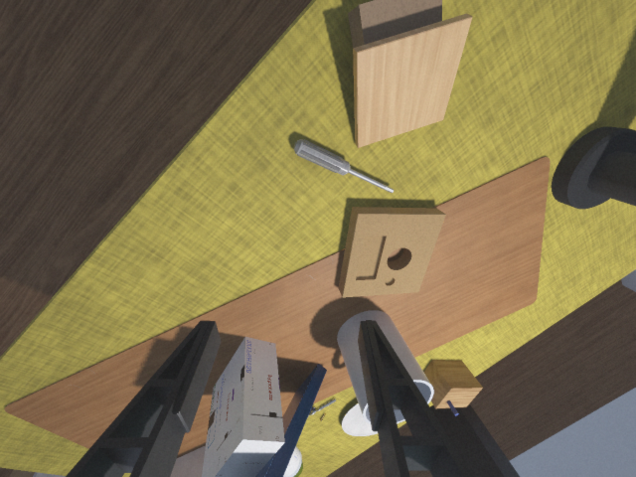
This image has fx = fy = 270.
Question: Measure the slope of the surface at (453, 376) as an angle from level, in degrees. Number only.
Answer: 90

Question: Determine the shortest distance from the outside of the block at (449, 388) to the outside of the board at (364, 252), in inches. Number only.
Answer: 7.4

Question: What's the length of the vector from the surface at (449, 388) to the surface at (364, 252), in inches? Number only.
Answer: 11.2

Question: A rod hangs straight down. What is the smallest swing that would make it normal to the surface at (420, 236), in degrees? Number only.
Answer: 0

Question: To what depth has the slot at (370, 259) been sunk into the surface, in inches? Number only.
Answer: 0.2

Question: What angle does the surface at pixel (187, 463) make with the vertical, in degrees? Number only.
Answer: 0

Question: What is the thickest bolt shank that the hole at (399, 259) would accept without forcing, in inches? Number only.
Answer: 1.2

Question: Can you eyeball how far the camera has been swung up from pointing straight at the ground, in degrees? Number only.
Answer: 32

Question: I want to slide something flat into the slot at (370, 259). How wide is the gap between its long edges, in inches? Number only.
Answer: 1.0

